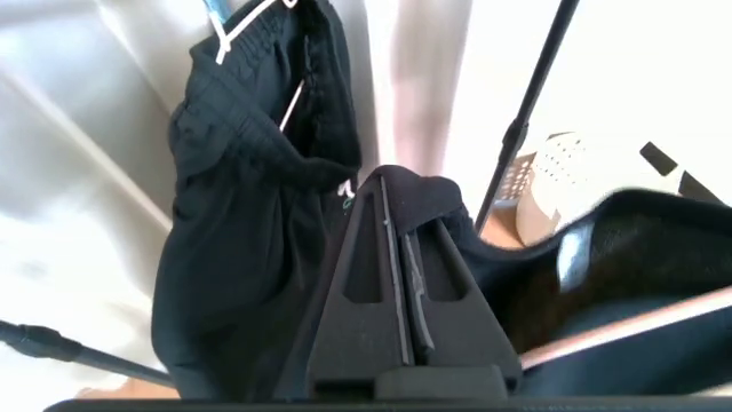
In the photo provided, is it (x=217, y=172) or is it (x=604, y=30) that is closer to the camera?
(x=217, y=172)

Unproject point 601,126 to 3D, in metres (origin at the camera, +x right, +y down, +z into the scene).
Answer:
(0.768, -0.256, 1.192)

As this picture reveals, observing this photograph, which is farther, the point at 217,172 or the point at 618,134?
the point at 618,134

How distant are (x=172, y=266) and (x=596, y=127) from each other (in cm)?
132.0

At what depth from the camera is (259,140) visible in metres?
0.300

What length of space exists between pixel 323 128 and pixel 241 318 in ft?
0.708

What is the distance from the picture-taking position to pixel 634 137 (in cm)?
122.1

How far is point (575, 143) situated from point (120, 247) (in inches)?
52.55

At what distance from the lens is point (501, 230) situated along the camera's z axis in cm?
138.7

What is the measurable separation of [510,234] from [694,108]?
72.7 cm

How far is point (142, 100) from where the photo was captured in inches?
20.90

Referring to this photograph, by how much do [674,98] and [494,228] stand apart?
27.50 inches

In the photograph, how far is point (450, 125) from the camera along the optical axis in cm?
81.9

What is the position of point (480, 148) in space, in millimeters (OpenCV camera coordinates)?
(303, -148, 955)

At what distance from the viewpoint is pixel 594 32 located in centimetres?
74.5

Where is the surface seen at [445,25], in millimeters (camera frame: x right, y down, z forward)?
(129, -281, 579)

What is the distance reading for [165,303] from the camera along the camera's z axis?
0.253 m

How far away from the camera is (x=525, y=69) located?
2.389ft

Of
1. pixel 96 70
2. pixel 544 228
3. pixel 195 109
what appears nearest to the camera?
pixel 195 109

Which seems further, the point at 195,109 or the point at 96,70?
the point at 96,70

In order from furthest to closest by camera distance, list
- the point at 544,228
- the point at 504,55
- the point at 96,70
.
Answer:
1. the point at 544,228
2. the point at 504,55
3. the point at 96,70

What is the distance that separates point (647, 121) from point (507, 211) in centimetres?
55.4

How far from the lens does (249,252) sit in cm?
30.0
